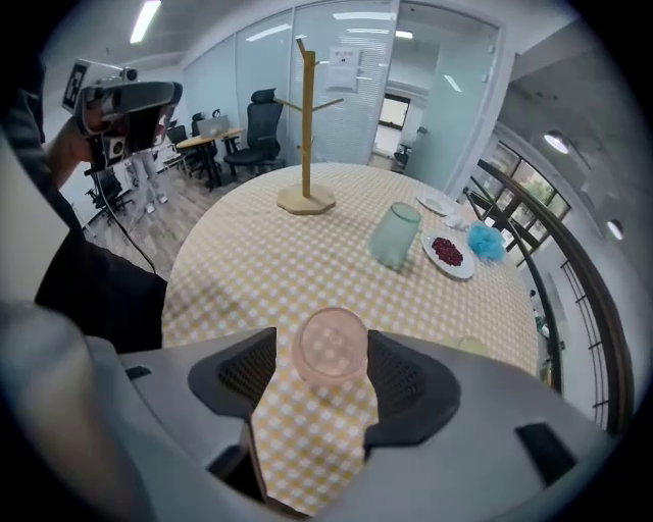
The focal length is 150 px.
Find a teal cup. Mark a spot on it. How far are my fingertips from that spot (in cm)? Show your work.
Where the fingertips would meet: at (313, 329), depth ≈ 10.7 cm
Teal cup: at (395, 236), depth ≈ 23.7 cm
Forward = object depth - fingertip depth = 23.7 - 10.7 = 13.0 cm
Right of the fingertips ≈ 12.5 cm
Down from the fingertips ≈ -8.8 cm
Distance = sqrt(forward^2 + right^2 + down^2) = sqrt(13.0^2 + 12.5^2 + (-8.8)^2) = 20.1 cm
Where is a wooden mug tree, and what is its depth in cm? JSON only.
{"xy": [304, 123], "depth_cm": 25.6}
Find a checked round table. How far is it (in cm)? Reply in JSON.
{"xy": [266, 266], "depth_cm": 25.0}
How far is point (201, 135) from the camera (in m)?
1.289
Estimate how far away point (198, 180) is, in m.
2.089
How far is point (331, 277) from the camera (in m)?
0.247
